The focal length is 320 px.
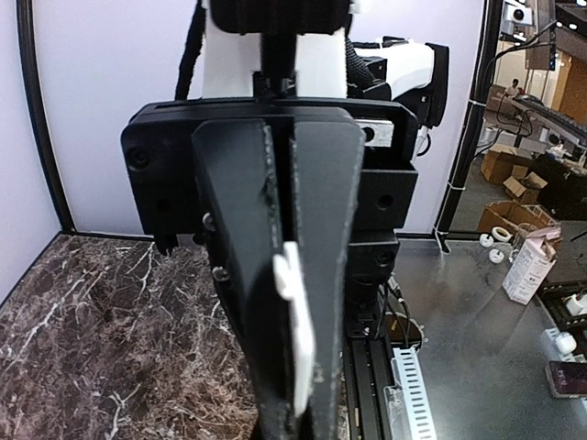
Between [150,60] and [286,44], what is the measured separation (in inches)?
23.65

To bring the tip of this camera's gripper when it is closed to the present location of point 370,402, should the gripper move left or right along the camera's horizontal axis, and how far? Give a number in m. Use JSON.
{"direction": "right", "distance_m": 0.121}

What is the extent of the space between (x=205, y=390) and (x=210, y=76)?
1.435 feet

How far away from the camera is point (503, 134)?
57.9 cm

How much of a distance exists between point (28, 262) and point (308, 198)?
2.774ft

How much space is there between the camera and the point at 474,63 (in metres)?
0.51

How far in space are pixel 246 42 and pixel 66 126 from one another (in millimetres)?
770

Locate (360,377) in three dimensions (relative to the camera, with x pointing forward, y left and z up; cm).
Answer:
(43.6, -11.6, -24.0)

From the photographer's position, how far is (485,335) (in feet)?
1.61

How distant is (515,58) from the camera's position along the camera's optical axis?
3.13 metres

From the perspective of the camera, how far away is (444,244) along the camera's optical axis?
0.72 m

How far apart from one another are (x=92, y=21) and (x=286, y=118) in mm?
708

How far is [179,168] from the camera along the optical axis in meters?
0.09

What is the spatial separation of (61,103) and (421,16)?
0.82 metres

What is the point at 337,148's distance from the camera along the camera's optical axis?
7.6 cm

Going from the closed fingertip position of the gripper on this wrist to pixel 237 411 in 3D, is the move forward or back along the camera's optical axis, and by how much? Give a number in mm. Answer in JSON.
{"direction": "forward", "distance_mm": 291}

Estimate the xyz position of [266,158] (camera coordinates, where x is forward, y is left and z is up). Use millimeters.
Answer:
(73, 5, 15)

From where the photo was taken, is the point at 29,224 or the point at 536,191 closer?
the point at 29,224

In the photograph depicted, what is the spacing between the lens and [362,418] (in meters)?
0.38

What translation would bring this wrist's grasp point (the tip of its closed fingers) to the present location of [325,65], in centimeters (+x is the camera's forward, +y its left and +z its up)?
(1.2, -1.2, 11.1)

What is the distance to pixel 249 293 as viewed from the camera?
0.184 feet

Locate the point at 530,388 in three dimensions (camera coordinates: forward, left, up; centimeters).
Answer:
(38.0, -42.9, -29.3)

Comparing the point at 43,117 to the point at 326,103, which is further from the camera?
the point at 43,117

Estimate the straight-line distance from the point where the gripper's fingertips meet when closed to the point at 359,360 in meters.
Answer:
0.42

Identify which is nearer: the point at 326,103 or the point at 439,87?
the point at 326,103

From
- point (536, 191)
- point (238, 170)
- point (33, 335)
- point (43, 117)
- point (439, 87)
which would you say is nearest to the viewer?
point (238, 170)

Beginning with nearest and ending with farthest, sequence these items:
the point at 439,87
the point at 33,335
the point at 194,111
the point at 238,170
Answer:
the point at 238,170
the point at 194,111
the point at 439,87
the point at 33,335
